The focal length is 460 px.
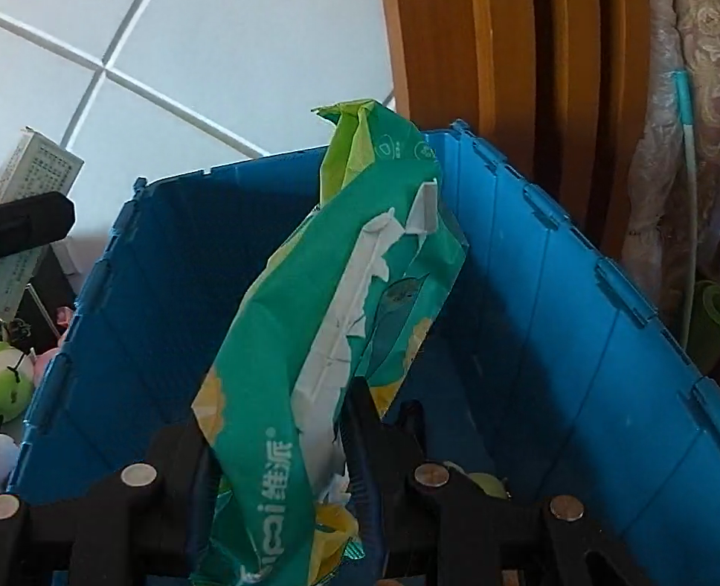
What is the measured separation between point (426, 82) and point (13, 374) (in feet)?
2.485

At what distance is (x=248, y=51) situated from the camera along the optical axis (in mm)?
621

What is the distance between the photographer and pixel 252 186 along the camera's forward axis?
537 mm

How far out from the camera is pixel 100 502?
0.066 meters

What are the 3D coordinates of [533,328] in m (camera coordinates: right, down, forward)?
(0.163, 0.034, 0.407)

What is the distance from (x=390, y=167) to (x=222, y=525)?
10.6cm

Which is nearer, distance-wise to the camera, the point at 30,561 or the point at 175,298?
the point at 30,561

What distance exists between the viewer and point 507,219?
434mm

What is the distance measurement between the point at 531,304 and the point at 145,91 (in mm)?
614

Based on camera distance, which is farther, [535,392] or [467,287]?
[467,287]

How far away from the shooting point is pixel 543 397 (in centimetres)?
39.5

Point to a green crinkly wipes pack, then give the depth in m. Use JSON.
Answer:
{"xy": [333, 333], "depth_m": 0.111}

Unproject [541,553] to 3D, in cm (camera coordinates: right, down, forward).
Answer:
(3.5, 4.7, 7.0)

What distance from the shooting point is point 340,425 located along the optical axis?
4.28 inches

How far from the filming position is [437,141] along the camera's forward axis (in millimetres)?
548

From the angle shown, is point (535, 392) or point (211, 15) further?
point (211, 15)

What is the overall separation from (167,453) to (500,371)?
1.483ft

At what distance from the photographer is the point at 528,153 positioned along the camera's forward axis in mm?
694
